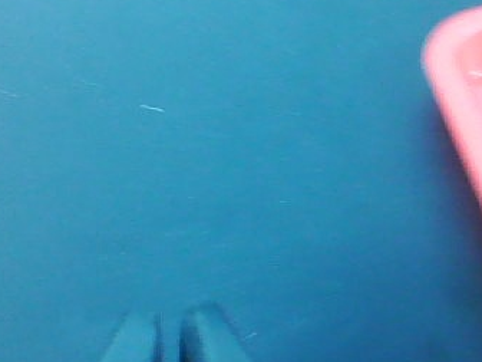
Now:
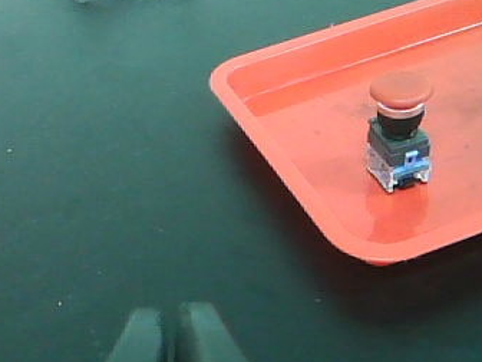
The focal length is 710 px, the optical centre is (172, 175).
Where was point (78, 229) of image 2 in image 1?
[224, 257]
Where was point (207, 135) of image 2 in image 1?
[410, 125]
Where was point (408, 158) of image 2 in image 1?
out of view
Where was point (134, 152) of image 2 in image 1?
[308, 142]
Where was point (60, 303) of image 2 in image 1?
out of view
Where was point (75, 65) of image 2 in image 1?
out of view
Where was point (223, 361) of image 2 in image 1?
on the gripper
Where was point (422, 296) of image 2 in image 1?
out of view
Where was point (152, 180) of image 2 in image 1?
[327, 195]
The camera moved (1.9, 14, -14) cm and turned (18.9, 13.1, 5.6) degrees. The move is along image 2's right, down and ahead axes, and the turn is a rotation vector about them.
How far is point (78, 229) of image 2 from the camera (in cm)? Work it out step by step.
Match in image 1: (224, 257)
Lens distortion: small
With the camera's turn undone = (224, 257) rotated by (-18.9, -13.1, -5.6) degrees = (78, 518)
Disparity in y = 518 − 229 = 289 px
Pixels from centre = 518 − 175 = 343 px
Depth = (focal length × move down − pixels from centre × move ahead) ÷ disparity = (710 × 14 − 343 × (-14)) ÷ 289 = (9940 − (-4802)) ÷ 289 = 14742 ÷ 289 = 51.0 cm
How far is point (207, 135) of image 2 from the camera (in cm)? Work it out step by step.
Match in image 1: (410, 125)
Lens distortion: small
With the camera's turn undone = (410, 125) rotated by (-18.9, -13.1, -5.6) degrees = (248, 346)
Disparity in y = 346 − 135 = 211 px
Pixels from centre = 346 − 175 = 171 px
Depth = (focal length × move down − pixels from centre × move ahead) ÷ disparity = (710 × 14 − 171 × (-14)) ÷ 211 = (9940 − (-2394)) ÷ 211 = 12334 ÷ 211 = 58.5 cm
